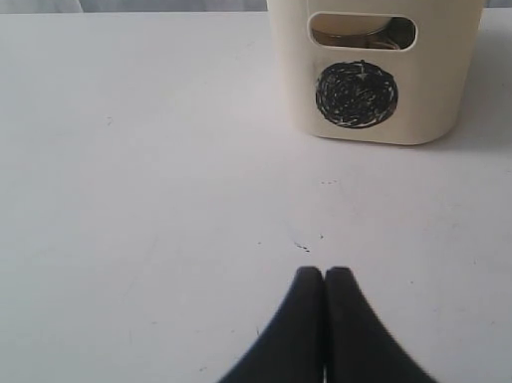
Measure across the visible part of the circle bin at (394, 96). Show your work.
Actual span: about 15.1 cm
Edge pixels: (276, 50), (472, 50)
Span in pixels = 472 - 276 = 196 px
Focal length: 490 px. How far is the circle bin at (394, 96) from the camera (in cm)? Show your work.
Distance = focal length * actual span / span in pixels = 490 * 15.1 / 196 = 37.8 cm
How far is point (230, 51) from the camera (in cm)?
59.2
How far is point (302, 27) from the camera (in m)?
0.36
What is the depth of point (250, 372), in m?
0.07
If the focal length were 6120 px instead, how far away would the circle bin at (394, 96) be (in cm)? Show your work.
Distance = focal length * actual span / span in pixels = 6120 * 15.1 / 196 = 471.5 cm
